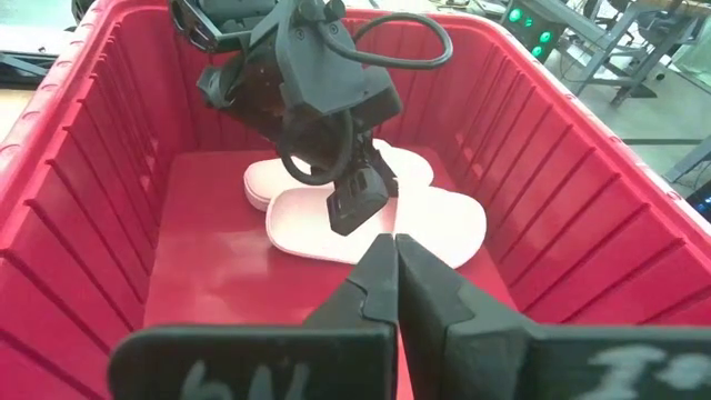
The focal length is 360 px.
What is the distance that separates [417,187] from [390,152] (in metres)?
0.073

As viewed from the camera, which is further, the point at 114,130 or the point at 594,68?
the point at 594,68

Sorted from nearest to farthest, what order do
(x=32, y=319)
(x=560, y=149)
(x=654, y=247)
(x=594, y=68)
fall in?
(x=32, y=319) < (x=654, y=247) < (x=560, y=149) < (x=594, y=68)

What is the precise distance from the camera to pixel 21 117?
8.80 inches

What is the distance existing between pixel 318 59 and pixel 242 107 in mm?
85

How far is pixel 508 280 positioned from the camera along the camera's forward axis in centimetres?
43.2

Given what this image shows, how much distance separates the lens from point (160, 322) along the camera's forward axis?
0.339 meters

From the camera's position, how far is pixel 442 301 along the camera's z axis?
6.6 centimetres

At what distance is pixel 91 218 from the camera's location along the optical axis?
0.831 ft

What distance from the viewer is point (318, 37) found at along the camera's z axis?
245 millimetres

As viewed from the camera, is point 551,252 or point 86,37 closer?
point 86,37

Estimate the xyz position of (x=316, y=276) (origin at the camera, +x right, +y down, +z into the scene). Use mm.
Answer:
(-46, 84, 406)

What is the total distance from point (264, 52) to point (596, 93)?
3946mm

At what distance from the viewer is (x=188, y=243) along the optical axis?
0.402m

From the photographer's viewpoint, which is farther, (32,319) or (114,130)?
(114,130)

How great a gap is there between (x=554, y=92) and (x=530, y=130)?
4.7cm

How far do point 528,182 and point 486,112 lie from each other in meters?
0.120

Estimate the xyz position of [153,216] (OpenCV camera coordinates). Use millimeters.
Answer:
(-222, 17, 393)

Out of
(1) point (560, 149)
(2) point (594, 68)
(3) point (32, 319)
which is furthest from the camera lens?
(2) point (594, 68)

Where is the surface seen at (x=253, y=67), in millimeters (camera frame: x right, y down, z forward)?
(-74, -95, 257)

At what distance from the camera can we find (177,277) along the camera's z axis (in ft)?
1.225

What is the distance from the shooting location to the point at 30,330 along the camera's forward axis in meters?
0.184

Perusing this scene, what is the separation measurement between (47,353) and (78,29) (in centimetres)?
26.3
